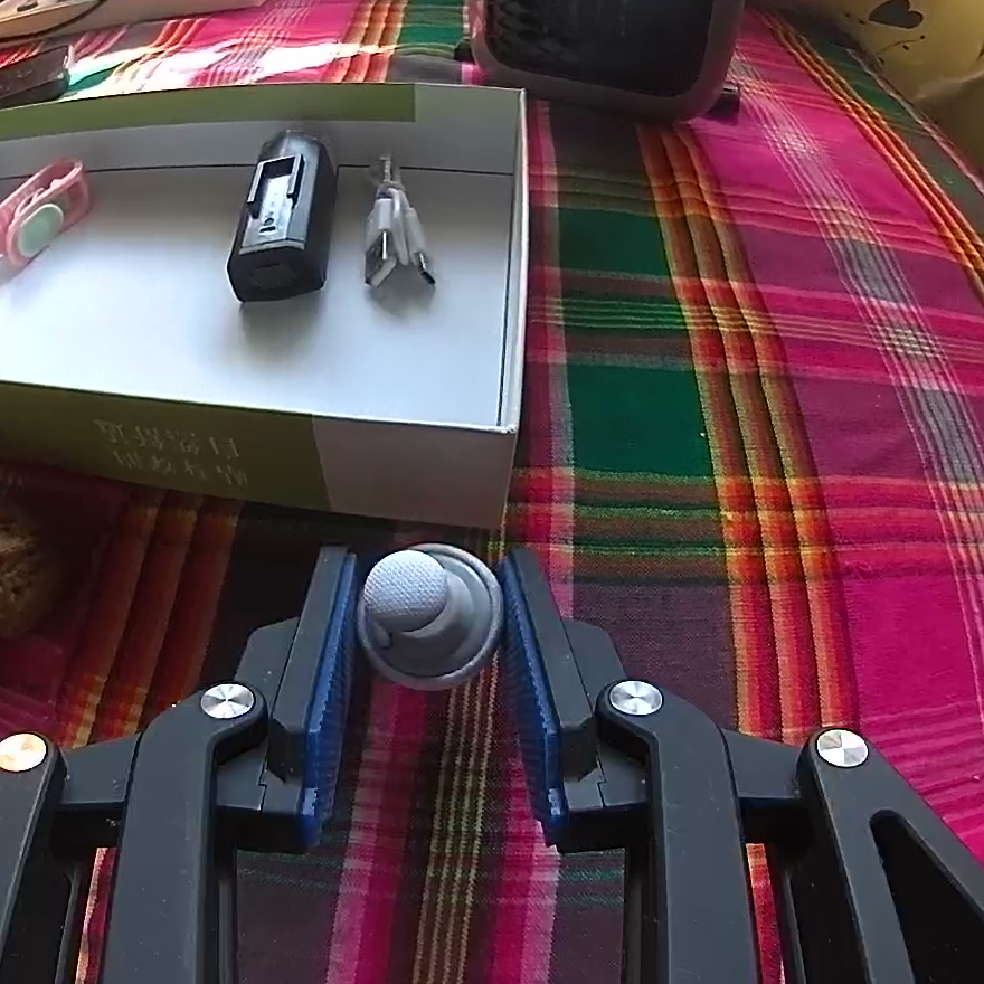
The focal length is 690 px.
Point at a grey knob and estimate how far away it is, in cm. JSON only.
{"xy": [428, 612], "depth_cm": 9.6}
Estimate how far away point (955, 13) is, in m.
0.35
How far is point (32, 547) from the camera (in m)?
0.13
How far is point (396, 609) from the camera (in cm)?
9.6
